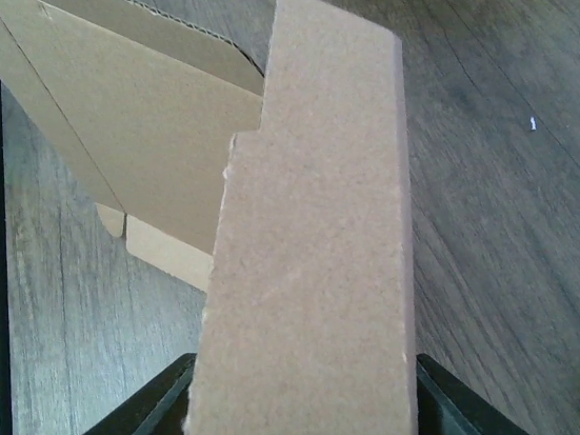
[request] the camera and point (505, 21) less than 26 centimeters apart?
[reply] No
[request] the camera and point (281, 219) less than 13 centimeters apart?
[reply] Yes
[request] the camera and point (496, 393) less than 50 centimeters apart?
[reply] Yes
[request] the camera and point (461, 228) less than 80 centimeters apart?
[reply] Yes
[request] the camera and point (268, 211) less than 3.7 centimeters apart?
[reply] No
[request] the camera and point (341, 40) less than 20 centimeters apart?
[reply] Yes
